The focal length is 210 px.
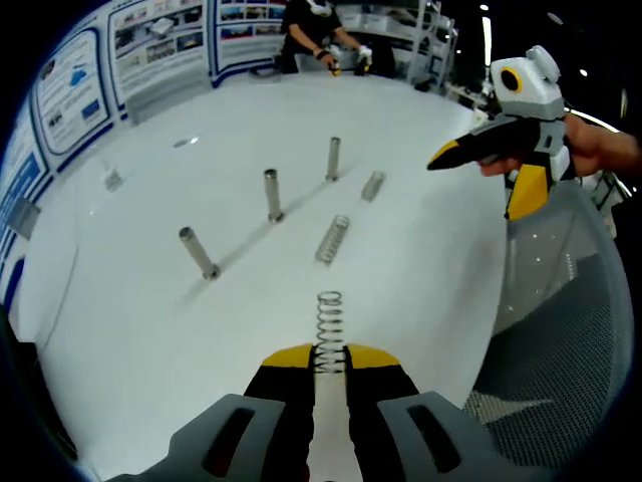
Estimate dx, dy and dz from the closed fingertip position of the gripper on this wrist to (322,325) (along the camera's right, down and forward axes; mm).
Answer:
(-5, 3, 41)

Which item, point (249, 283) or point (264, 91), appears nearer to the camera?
point (249, 283)

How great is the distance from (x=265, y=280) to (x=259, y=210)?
88mm

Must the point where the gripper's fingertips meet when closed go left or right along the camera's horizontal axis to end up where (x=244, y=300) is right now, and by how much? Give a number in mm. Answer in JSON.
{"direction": "left", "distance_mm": 70}

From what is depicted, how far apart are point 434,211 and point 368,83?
99.1 centimetres

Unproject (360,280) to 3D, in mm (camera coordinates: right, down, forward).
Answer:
(31, 30, 183)

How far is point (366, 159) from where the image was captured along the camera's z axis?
1.015 feet

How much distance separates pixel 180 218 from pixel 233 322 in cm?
15.2

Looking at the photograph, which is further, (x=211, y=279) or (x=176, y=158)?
(x=176, y=158)

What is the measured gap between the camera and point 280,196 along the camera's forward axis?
242mm

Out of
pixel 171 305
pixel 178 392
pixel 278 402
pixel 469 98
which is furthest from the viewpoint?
pixel 469 98

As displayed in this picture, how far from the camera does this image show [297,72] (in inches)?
39.90

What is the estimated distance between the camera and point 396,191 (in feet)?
0.869

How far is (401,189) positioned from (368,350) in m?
0.232

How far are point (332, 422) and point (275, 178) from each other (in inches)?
7.89

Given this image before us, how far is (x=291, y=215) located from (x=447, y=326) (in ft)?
0.628

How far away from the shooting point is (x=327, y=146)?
0.327 m

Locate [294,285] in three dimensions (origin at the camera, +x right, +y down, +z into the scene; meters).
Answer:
(-0.025, 0.033, 0.176)

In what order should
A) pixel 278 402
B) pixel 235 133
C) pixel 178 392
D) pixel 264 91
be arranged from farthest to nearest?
pixel 264 91
pixel 235 133
pixel 178 392
pixel 278 402

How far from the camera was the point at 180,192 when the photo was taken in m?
0.242

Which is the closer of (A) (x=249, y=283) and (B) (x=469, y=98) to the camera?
(A) (x=249, y=283)

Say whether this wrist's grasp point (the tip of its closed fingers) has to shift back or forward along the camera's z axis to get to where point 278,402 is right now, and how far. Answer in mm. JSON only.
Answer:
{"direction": "back", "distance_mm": 62}

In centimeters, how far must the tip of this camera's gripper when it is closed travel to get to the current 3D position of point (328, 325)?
4.1

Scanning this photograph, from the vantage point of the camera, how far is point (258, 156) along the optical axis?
29.9cm

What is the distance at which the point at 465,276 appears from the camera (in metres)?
0.190

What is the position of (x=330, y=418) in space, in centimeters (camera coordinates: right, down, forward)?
(0.4, 12.0, 11.3)

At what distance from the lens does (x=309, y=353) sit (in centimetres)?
9.2
